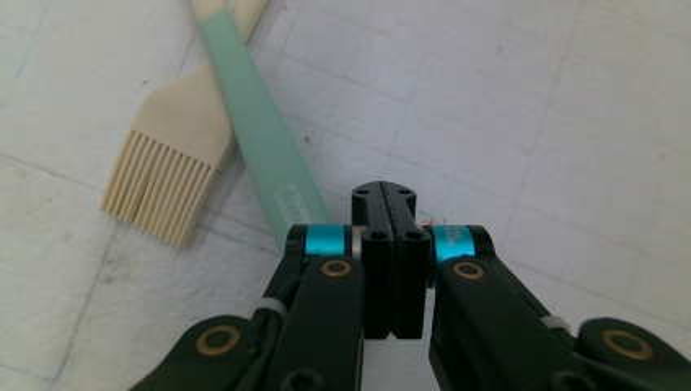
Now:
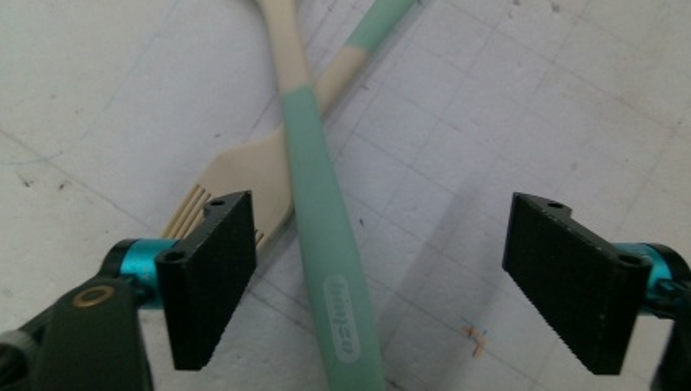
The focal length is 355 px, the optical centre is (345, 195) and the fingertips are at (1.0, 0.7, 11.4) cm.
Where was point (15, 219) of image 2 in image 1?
out of view
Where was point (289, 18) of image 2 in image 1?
out of view
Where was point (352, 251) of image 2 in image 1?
[299, 162]
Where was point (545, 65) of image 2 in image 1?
out of view
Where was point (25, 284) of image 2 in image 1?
out of view
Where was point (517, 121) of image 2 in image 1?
[439, 15]
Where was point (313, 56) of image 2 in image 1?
out of view
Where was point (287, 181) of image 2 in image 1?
[224, 109]
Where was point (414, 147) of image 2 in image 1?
[345, 58]
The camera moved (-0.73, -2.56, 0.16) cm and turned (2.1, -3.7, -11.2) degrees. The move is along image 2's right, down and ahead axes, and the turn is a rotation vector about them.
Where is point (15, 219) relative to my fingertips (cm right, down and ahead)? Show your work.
Match in image 1: out of view, so can't triangulate
Depth ≈ 12.5 cm
Right of the camera ≈ -11.8 cm
Down from the camera ≈ 0.8 cm
Offset = (right, down, depth) − fingertips = (-11.8, 0.8, 12.5) − (1.0, 0.7, 11.4) = (-12.8, 0.1, 1.1) cm
Would closing now pinch that exact spot? no
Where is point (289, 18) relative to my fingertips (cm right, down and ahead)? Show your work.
Match in image 1: out of view, so can't triangulate
Depth ≈ 12.8 cm
Right of the camera = (x − centre x) × depth ÷ focal length = (289 − 345) × 12.8 ÷ 355 = -2.0 cm
Down from the camera = (y − centre y) × depth ÷ focal length = (18 − 195) × 12.8 ÷ 355 = -6.4 cm
Offset = (right, down, depth) − fingertips = (-2.0, -6.4, 12.8) − (1.0, 0.7, 11.4) = (-3.0, -7.1, 1.4) cm
Would closing now pinch that exact spot? no
